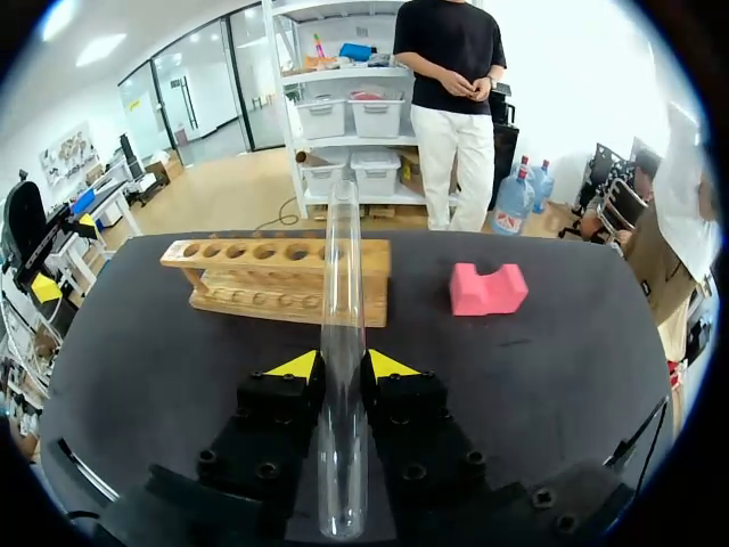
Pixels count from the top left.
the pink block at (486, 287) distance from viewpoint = 234 millimetres
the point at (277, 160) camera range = 2591 millimetres
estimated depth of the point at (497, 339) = 209 millimetres
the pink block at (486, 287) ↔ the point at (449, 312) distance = 52 millimetres
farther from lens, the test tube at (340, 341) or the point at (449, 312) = the point at (449, 312)
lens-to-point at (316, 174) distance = 1437 millimetres
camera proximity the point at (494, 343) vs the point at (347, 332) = the point at (347, 332)
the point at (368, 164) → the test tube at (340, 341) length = 1432 millimetres
